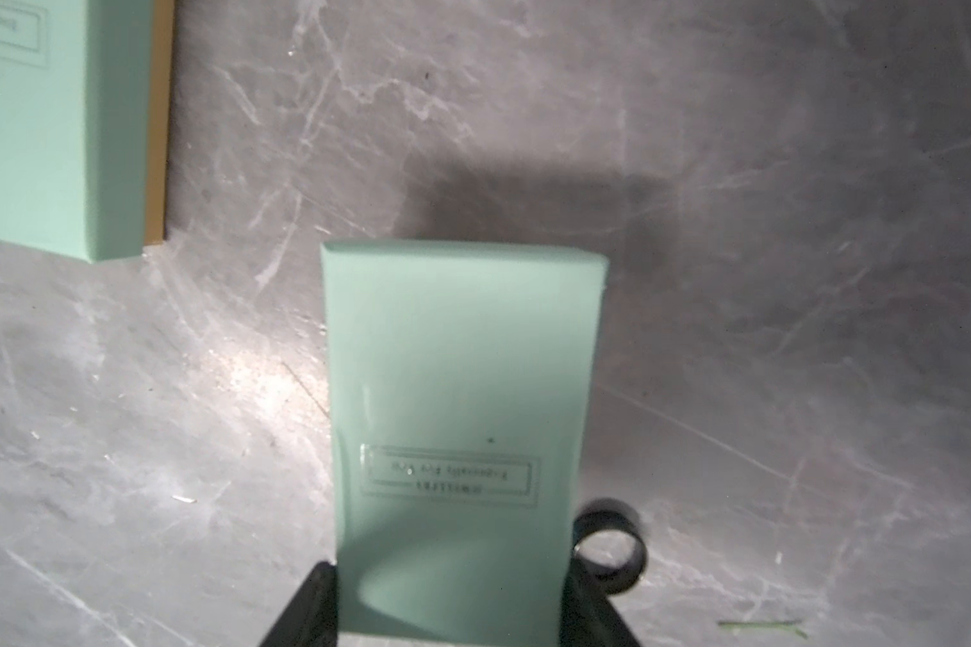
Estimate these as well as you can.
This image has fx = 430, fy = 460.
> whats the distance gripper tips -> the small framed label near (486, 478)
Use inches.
1.2 in
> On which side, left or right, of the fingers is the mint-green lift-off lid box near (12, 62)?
Left
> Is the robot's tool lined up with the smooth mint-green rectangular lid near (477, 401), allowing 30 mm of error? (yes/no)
No
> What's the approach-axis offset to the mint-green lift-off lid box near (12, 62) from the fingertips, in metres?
0.034 m
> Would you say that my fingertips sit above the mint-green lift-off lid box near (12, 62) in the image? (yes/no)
No
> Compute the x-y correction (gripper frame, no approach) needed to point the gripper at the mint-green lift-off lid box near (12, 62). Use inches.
3.3 in to the left, then 3.8 in up
